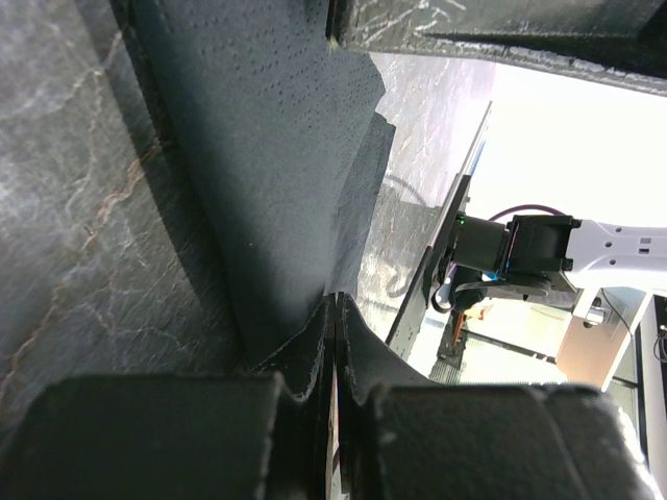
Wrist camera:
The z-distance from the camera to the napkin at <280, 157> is 98 mm.
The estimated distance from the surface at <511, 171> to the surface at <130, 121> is 785 mm.
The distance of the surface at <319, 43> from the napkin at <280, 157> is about 30 mm.
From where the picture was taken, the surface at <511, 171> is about 756 mm away.
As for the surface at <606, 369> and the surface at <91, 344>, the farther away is the surface at <606, 369>.
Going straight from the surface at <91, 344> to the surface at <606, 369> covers 1200 mm.
